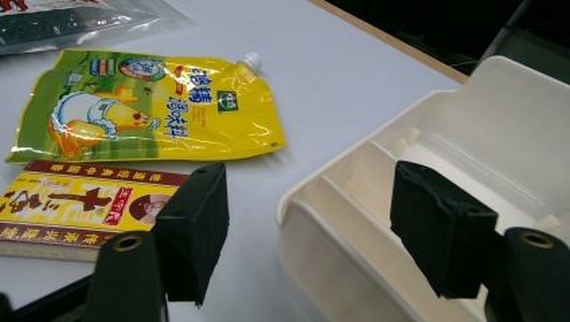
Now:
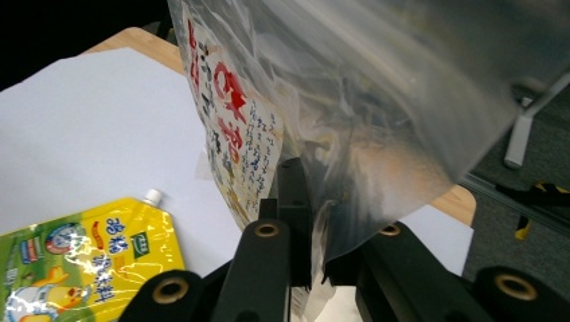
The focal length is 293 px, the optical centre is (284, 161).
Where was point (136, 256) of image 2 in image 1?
[220, 110]
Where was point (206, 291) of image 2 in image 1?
on the gripper
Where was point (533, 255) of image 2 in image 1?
out of view
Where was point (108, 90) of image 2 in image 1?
out of view
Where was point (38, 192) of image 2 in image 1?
[121, 35]
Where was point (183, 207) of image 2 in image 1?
[282, 87]
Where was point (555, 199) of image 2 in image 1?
out of view
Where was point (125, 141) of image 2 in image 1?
[224, 22]
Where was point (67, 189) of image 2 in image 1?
[153, 41]
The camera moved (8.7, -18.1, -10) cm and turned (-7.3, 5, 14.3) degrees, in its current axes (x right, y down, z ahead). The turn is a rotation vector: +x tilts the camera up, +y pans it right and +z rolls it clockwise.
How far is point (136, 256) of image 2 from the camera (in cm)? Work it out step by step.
Same point in image 1: (220, 110)
Lens distortion: small
With the camera's turn undone = (220, 110) rotated by (7.3, -5, -14.3) degrees = (175, 91)
Parallax in y = 91 - 256 = -165 px
Pixels from centre = 91 - 161 = -70 px
Depth = (focal length · move down - pixels from centre · move ahead) / parallax = (293 · (-18.1) - (-70) · (-10)) / (-165) = (-5303.3 - 700) / (-165) = -6003.3 / (-165) = 36.4 cm
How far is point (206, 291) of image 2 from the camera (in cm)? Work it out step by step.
Same point in image 1: it moves with the camera, so can't triangulate
Estimated depth ≈ 5.4 cm
